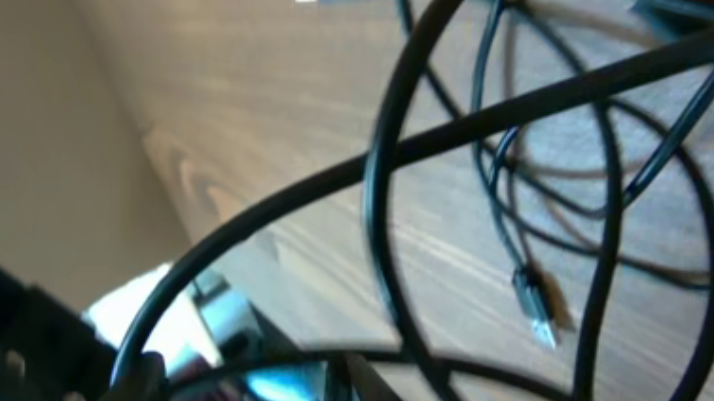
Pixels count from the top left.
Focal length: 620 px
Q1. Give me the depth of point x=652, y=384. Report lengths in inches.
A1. 9.9

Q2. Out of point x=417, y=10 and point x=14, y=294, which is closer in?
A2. point x=14, y=294

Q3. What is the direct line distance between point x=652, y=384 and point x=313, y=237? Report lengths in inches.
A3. 9.7

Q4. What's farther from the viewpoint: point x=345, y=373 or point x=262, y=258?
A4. point x=262, y=258

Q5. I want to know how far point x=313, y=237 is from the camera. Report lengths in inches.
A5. 17.7

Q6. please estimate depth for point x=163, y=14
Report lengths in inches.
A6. 17.4

